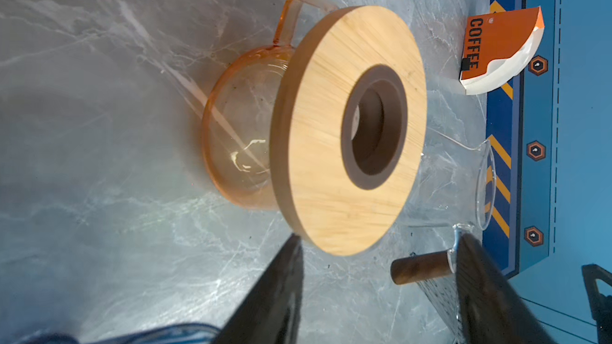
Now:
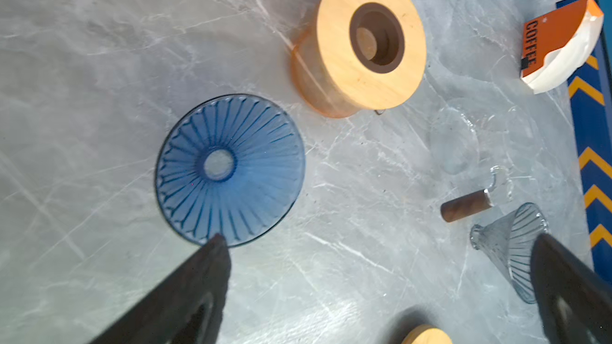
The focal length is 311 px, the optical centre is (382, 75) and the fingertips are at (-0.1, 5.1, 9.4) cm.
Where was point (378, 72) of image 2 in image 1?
[372, 187]
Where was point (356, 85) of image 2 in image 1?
[344, 227]
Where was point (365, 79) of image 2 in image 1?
[357, 207]
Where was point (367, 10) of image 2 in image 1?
[368, 83]
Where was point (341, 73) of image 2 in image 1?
[325, 218]
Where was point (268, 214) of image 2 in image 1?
out of view
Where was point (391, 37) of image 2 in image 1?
[388, 111]
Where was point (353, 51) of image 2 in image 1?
[344, 167]
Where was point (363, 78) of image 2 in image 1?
[355, 208]
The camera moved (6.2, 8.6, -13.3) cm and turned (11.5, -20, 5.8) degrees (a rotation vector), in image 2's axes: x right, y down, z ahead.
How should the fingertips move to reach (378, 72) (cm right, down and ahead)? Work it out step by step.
Match in image 1: (372, 187)
Lens distortion: small
Without the rotation = (372, 187) rotated by (-11.5, 20, -5.8) degrees = (507, 269)
Shift in y = 269 - 72 = 197 px
Pixels from centre = 269 - 75 = 194 px
Depth = (focal length * move down - pixels from centre * move ahead) / shift = (311 * 8.6 - 194 * (-13.3)) / 197 = (2674.6 - (-2580.2)) / 197 = 5254.8 / 197 = 26.7 cm
Right of the camera = (x - centre x) * depth / focal length = (378 - 382) * 26.7 / 311 = -0.3 cm
Down from the camera = (y - centre y) * depth / focal length = (72 - 75) * 26.7 / 311 = -0.3 cm
From the fingertips = (right, down, depth) - fingertips = (-0.3, -0.3, 26.7) - (-0.1, 5.1, 9.4) = (-0.2, -5.4, 17.3) cm
If I closed now, would that point be between the fingertips? no
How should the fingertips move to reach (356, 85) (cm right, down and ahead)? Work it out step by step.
Match in image 1: (344, 227)
Lens distortion: small
Without the rotation = (344, 227) rotated by (-11.5, 20, -5.8) degrees = (479, 318)
Shift in y = 318 - 85 = 233 px
Pixels from centre = 318 - 75 = 243 px
Depth = (focal length * move down - pixels from centre * move ahead) / shift = (311 * 8.6 - 243 * (-13.3)) / 233 = (2674.6 - (-3231.9)) / 233 = 5906.5 / 233 = 25.3 cm
Right of the camera = (x - centre x) * depth / focal length = (356 - 382) * 25.3 / 311 = -2.1 cm
Down from the camera = (y - centre y) * depth / focal length = (85 - 75) * 25.3 / 311 = 0.8 cm
From the fingertips = (right, down, depth) - fingertips = (-2.1, 0.8, 25.3) - (-0.1, 5.1, 9.4) = (-2.0, -4.3, 15.9) cm
If I closed now, would that point be between the fingertips? no
